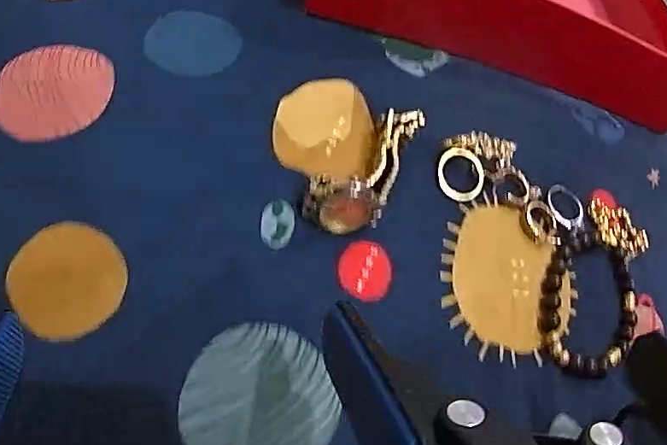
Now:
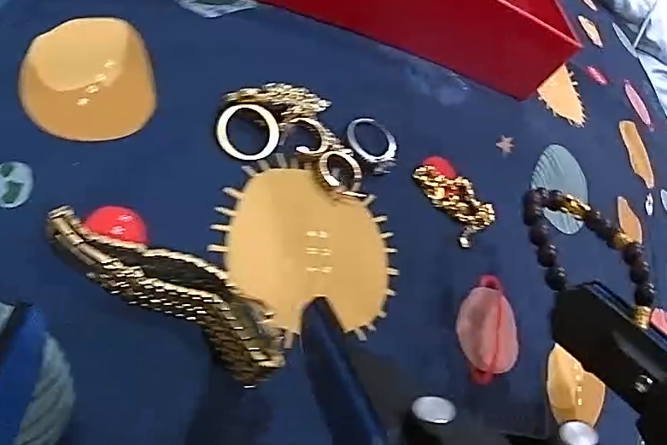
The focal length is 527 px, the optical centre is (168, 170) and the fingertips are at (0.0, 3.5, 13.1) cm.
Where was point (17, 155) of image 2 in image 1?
[279, 197]
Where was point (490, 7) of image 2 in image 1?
[634, 50]
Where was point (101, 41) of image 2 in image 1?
[333, 101]
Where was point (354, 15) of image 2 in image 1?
[523, 62]
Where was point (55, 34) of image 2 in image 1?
[296, 96]
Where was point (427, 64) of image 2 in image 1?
[584, 104]
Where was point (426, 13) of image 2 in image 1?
[582, 58]
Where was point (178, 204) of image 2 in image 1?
[411, 239]
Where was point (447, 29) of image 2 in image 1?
[599, 72]
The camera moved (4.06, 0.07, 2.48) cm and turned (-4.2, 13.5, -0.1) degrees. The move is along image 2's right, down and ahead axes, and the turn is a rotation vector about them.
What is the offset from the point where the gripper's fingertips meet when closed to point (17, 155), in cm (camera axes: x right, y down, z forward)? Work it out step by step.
In image 1: (279, 197)
Lens distortion: small
Without the rotation = (279, 197) rotated by (4.2, -13.5, 0.1) degrees = (153, 158)
Disparity in x = 153 - 17 = 136 px
Pixels from centre = 153 - 168 = -15 px
Depth = (focal length * move right - pixels from centre * move ahead) / disparity = (527 * 4.06 - (-15) * 2.48) / 136 = (2139.62 - (-37.2)) / 136 = 2176.82 / 136 = 16.0 cm
Right of the camera = (x - centre x) * depth / focal length = (17 - 168) * 16.0 / 527 = -4.6 cm
Down from the camera = (y - centre y) * depth / focal length = (155 - 170) * 16.0 / 527 = -0.5 cm
Offset = (right, down, depth) - fingertips = (-4.6, -0.5, 16.0) - (0.0, 3.5, 13.1) = (-4.6, -4.0, 2.9) cm
Would the fingertips close on that exact spot? no
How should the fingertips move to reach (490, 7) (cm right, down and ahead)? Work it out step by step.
In image 1: (634, 50)
Lens distortion: too large to triangulate
Estimated depth: about 19.4 cm
Right of the camera: about 14.3 cm
Down from the camera: about -7.3 cm
Offset = (right, down, depth) - fingertips = (14.3, -7.3, 19.4) - (0.0, 3.5, 13.1) = (14.3, -10.8, 6.3) cm
Would the fingertips close on that exact spot? no
